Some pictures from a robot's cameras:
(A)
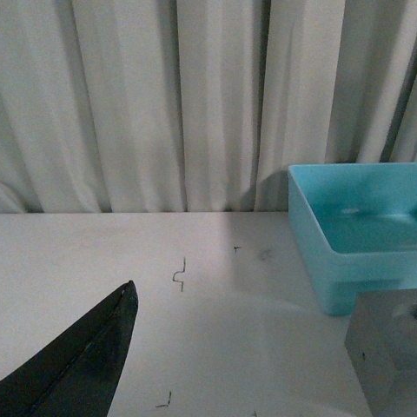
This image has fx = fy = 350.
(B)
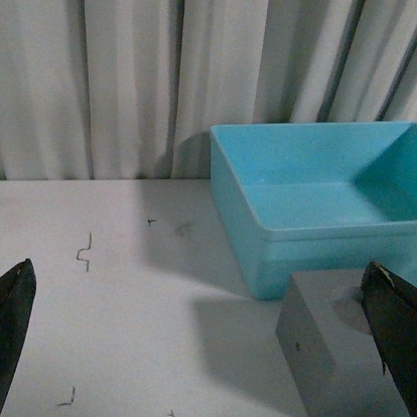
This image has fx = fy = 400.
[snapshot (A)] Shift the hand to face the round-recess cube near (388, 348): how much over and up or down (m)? Adjust 0.117 m right and 0.175 m down.
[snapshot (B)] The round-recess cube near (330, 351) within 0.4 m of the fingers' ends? Yes.
